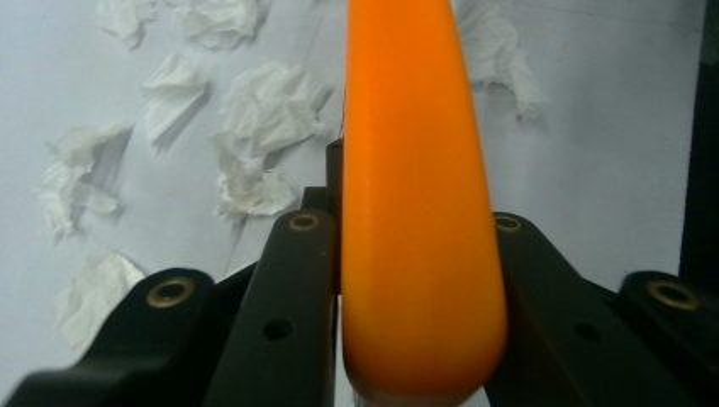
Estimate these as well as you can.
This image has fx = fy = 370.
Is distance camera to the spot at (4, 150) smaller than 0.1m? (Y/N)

N

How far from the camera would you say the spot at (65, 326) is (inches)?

7.5in

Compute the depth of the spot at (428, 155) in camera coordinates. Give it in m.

0.075m

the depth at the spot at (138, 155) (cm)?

21.2cm

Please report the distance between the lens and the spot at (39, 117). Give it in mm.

230mm

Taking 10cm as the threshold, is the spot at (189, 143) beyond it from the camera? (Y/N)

Y

